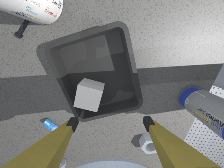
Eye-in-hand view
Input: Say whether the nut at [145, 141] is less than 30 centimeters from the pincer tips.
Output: Yes.
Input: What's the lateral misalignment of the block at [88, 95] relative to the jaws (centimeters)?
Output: Left 3.3 centimeters.
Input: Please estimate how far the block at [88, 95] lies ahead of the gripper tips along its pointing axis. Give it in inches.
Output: Roughly 1.7 inches.
